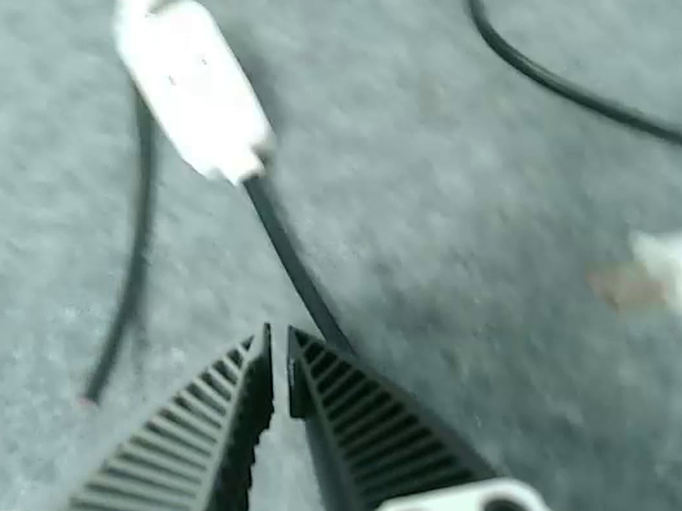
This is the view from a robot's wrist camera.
Input: The surface at (551, 128): more than 240 millimetres from the lens or not? Write 1 for yes and 0 for no.
Output: 0
Input: How far back from the lens is the surface at (118, 324), in millimetres? Reply in plain English.
Output: The distance between the lens and the surface at (118, 324) is 176 millimetres.
Input: how far between the surface at (91, 296) and the surface at (43, 289)
Measure in millimetres. Reply in plain English.
Output: Measured in 3D, the distance from the surface at (91, 296) to the surface at (43, 289) is 18 millimetres.
Input: I'd like to know the distance between the surface at (118, 324) and the surface at (229, 276). Measure in millimetres. Reply in plain English.
Output: The 3D distance between the surface at (118, 324) and the surface at (229, 276) comes to 36 millimetres.
Input: Find the real distance, not the image one, between the surface at (410, 436) and the surface at (551, 128). Measure in millimetres. Reply in plain English.
Output: The surface at (551, 128) lies at a distance from the surface at (410, 436) of about 123 millimetres.
Input: i need the depth for the surface at (43, 289)
Measure in millimetres. Reply in plain English.
Output: In camera coordinates, the surface at (43, 289) has a depth of 194 millimetres.
Input: As seen in the photo, which lies farther from the camera: the surface at (229, 276) or the surface at (410, 436)? Reply in plain English.
Output: Comparing how far the surface at (229, 276) and the surface at (410, 436) are from the camera, the farther is the surface at (229, 276).
